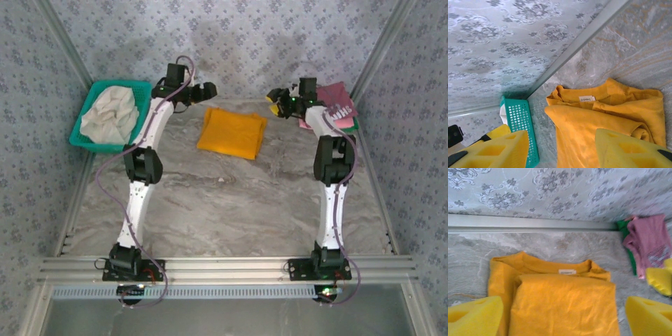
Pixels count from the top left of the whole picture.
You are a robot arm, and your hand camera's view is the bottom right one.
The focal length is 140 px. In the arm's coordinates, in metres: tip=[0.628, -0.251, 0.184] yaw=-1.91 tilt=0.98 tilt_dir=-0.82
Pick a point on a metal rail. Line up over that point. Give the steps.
Metal rail: at (532, 224)
Going straight down, the gripper lands at: (512, 304)
Offset right in the image ≈ 0.027 m
Offset up in the image ≈ 0.156 m
Image right, in the arm's axes = (cos(yaw), sin(yaw)) = (cos(-1.91), sin(-1.91)) = (-0.333, -0.943)
Image up, in the arm's axes = (-sin(yaw), cos(yaw)) = (0.943, -0.333)
Move = offset right × image right + offset up × image up = 0.027 × (-0.333, -0.943) + 0.156 × (0.943, -0.333) = (0.138, -0.077) m
Target = tip + move = (0.628, -0.251) + (0.138, -0.077) = (0.766, -0.328) m
Distance to move = √(0.138² + (-0.077)²) = 0.158 m
Lined up already (within 0.02 m)? 0.158 ≥ 0.02, so no
